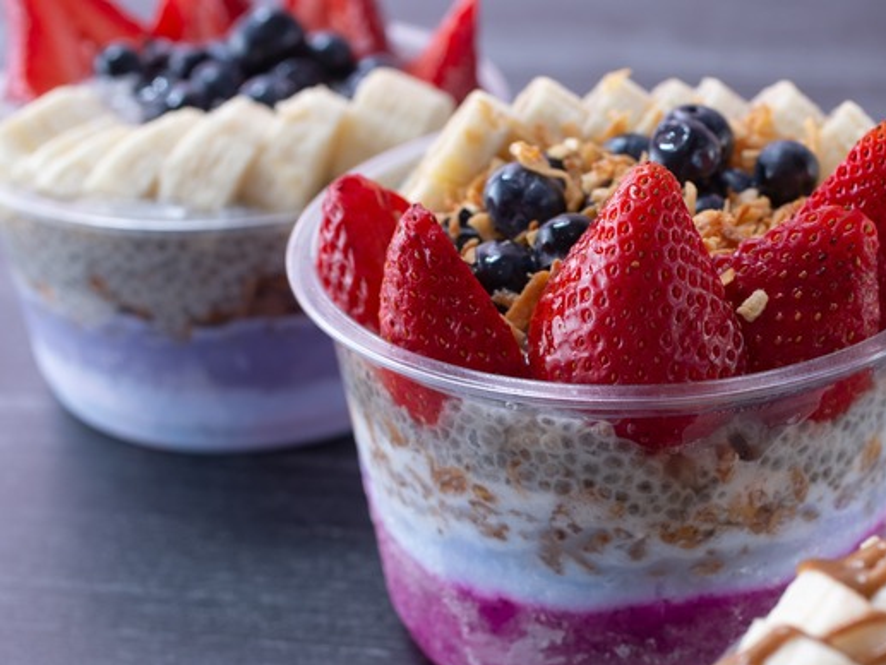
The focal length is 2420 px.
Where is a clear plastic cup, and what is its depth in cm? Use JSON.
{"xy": [612, 511], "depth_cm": 40.4}
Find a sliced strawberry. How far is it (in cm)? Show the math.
Pixel: (636, 304)
Opposite edges: (633, 437), (643, 163)
Size in pixels = sqrt((643 - 633)^2 + (437 - 163)^2) = 274 px
Real size: about 4.5 cm
Depth = focal length * real size / size in pixels = 2420 * 4.5 / 274 = 39.7 cm
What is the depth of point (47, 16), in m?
0.572
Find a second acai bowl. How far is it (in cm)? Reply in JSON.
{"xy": [628, 372], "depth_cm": 39.4}
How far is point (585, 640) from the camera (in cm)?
42.1
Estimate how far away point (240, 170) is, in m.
0.505
